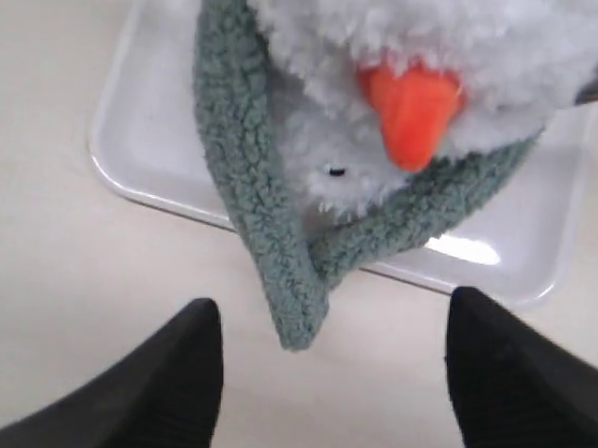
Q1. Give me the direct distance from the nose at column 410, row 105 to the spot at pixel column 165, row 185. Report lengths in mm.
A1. 184 mm

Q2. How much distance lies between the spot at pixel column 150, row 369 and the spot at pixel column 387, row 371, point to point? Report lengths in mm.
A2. 219 mm

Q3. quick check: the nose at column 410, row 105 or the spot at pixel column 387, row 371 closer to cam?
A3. the nose at column 410, row 105

